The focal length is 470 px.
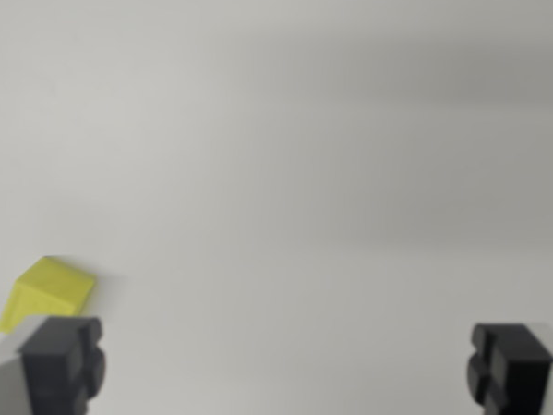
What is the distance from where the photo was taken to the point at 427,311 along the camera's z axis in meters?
0.467

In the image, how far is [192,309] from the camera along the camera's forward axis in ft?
1.536

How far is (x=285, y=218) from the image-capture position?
1.449ft

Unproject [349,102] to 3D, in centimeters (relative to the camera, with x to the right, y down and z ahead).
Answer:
(6.5, -9.3, 41.3)

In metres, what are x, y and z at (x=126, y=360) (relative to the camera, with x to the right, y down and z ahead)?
(-0.152, 0.156, 0.483)

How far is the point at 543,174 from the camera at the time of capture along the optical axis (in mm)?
431

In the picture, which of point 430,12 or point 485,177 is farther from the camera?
point 485,177

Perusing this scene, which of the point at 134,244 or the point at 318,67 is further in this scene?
the point at 134,244

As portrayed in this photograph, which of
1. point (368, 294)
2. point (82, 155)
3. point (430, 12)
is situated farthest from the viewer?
point (368, 294)

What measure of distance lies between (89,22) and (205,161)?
14.7cm

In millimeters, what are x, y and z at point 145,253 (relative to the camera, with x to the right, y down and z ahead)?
(-126, 44, 453)

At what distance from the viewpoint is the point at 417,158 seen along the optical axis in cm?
42.7

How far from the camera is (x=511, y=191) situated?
0.435m

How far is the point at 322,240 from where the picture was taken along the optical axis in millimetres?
448

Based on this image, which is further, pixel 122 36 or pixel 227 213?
pixel 227 213

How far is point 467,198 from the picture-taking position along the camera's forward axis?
1.432 ft

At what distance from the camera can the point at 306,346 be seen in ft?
1.564

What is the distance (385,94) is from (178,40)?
18.4 cm

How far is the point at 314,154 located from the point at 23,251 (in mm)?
288

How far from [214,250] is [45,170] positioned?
0.166 metres

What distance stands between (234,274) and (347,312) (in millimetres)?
119

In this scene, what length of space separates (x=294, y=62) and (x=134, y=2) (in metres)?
0.140

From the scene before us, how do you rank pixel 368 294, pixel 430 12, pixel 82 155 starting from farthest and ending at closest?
pixel 368 294, pixel 82 155, pixel 430 12
